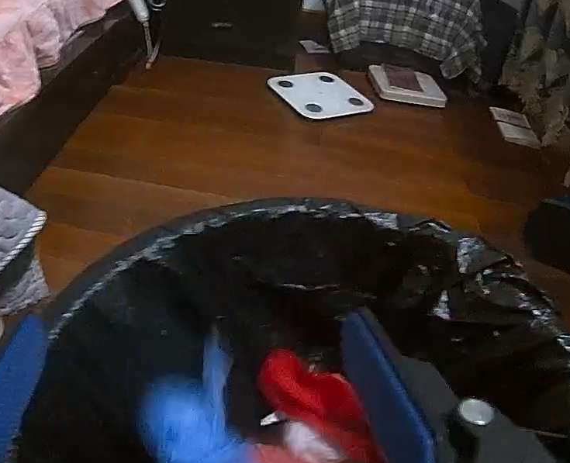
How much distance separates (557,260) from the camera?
4.89 inches

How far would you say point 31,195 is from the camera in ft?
3.39

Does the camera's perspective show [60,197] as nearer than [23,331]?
No

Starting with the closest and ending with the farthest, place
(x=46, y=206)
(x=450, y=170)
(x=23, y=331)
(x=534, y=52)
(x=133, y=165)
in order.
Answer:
(x=23, y=331)
(x=46, y=206)
(x=133, y=165)
(x=450, y=170)
(x=534, y=52)

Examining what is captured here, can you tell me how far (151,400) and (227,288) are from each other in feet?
0.30

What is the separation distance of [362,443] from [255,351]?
10.5cm

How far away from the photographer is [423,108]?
1673 millimetres

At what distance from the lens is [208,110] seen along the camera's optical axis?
1.45 metres

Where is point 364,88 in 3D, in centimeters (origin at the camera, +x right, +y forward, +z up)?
(31.0, 171.2, 52.5)

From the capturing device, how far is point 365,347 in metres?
0.11

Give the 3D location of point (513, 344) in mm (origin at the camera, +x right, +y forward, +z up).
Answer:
(151, 280, -74)

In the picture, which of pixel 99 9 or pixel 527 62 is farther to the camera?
pixel 527 62

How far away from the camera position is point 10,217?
0.44 meters

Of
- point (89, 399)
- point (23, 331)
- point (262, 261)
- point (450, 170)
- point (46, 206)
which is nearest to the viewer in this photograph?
point (23, 331)

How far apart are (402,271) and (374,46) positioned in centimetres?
161.7

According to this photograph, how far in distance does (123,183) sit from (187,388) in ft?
3.06

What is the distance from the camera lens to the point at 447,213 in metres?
1.24

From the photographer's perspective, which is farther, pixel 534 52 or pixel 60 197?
pixel 534 52

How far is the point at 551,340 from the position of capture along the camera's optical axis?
0.26 metres

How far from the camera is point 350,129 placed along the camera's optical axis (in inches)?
57.95

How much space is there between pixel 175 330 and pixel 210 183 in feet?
3.01

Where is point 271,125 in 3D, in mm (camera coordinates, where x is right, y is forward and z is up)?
(-36, 1434, 323)

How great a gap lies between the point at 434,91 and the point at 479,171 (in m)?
0.45
